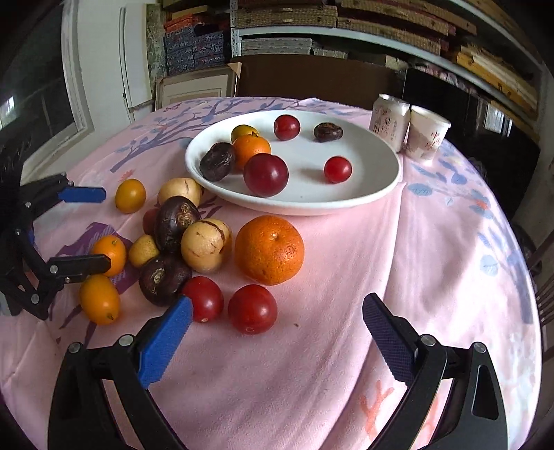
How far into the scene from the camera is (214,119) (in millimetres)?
395

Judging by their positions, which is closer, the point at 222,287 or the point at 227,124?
the point at 222,287

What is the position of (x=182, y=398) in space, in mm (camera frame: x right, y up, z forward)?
(-58, -98, 92)

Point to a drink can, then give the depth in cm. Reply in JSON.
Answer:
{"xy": [388, 119], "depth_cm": 26.0}

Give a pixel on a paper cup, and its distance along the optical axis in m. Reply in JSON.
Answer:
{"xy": [427, 133], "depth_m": 0.237}

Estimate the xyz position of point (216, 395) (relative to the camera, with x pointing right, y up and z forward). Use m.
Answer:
(-0.037, -0.094, 0.096)

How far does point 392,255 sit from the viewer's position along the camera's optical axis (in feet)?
0.532

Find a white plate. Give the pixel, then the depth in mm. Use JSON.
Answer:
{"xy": [381, 163], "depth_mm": 229}

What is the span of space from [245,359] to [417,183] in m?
0.277

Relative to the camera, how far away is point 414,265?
0.154 meters

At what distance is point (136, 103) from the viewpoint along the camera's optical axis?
3.268ft

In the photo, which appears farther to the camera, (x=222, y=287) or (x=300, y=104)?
(x=300, y=104)

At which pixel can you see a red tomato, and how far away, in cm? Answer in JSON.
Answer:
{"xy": [252, 309], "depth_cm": 11.3}

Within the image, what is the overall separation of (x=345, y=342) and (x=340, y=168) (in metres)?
0.162

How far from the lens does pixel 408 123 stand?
0.259m

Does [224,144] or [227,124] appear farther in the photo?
[227,124]

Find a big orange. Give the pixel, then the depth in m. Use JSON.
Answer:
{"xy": [269, 250], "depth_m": 0.126}

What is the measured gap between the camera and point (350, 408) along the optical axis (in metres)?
0.088

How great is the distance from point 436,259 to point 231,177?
22.5cm

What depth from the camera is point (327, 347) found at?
11.6cm

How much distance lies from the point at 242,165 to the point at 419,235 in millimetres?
194

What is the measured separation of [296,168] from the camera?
24.0 cm
